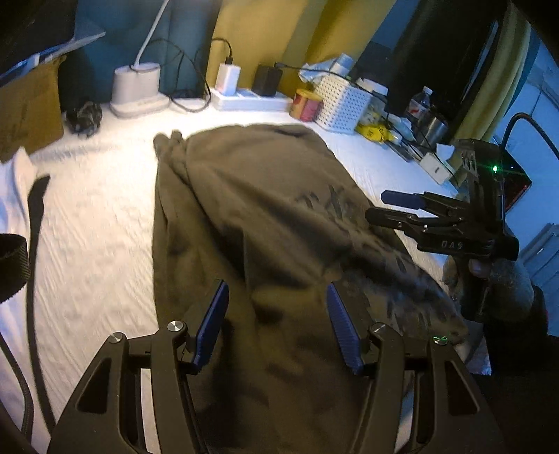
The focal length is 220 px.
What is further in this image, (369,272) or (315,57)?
(315,57)

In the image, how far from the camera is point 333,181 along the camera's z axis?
231 millimetres

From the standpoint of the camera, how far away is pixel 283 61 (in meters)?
0.355

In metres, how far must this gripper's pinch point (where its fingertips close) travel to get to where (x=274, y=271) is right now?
0.010

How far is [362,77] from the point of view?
37.7cm

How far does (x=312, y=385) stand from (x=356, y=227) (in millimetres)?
149

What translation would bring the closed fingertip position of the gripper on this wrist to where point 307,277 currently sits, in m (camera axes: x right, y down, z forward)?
(0.019, -0.004, 0.007)

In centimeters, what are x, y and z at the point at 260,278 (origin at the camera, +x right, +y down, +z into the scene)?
(-1.1, 3.0, 13.3)

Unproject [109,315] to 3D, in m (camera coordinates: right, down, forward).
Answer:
(-0.113, 0.057, 0.102)

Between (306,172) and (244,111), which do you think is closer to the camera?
(306,172)

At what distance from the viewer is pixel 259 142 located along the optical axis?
241mm

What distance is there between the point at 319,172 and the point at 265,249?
133 millimetres

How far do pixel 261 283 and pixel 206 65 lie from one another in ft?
1.338

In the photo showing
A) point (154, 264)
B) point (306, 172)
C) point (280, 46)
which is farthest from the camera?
point (280, 46)

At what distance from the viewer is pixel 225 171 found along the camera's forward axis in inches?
7.31

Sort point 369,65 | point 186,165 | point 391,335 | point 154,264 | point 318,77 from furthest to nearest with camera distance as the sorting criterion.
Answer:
point 369,65
point 318,77
point 186,165
point 154,264
point 391,335

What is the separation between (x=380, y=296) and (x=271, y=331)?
9.8 centimetres

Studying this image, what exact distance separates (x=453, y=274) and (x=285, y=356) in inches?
8.24

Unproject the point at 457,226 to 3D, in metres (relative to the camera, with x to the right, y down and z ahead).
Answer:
(0.155, -0.003, 0.138)

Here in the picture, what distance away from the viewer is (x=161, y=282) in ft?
0.423

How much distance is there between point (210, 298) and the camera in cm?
9.4

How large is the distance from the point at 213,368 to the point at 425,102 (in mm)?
815

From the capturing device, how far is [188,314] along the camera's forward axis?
0.265 feet

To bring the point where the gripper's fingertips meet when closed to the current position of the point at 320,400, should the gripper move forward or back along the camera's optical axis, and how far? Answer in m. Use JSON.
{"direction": "back", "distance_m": 0.040}

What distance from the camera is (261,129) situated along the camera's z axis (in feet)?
0.852

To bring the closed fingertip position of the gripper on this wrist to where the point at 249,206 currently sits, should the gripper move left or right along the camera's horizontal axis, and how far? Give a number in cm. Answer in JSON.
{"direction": "left", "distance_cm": 2.2}

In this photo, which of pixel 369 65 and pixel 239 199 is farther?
pixel 369 65
